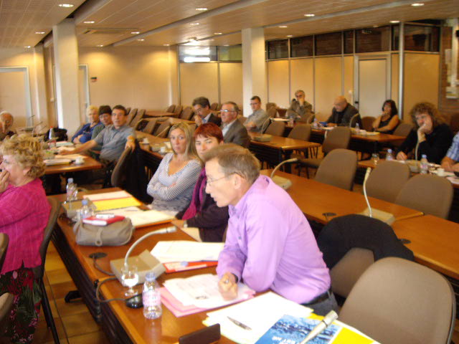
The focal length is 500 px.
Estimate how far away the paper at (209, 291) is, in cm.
194.0
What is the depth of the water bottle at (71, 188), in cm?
352.4
